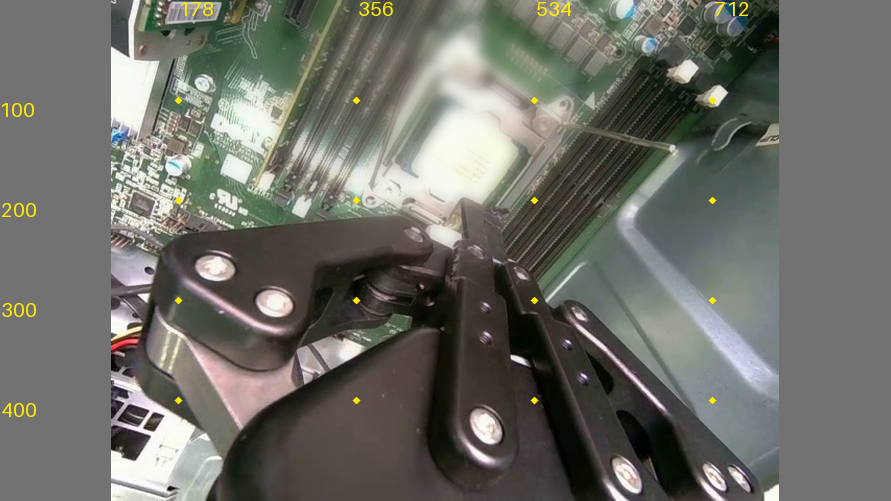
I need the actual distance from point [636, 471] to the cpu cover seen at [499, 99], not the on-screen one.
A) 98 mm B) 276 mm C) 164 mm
C
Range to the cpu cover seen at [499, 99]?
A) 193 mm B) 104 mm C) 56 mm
A
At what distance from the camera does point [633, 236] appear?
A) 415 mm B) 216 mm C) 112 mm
B
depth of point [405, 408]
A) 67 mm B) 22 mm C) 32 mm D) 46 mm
A
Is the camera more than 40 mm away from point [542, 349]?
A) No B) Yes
B
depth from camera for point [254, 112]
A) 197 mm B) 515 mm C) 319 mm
A
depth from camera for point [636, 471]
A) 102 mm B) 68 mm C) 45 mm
B
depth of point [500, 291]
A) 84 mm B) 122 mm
B
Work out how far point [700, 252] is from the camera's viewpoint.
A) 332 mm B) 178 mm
B
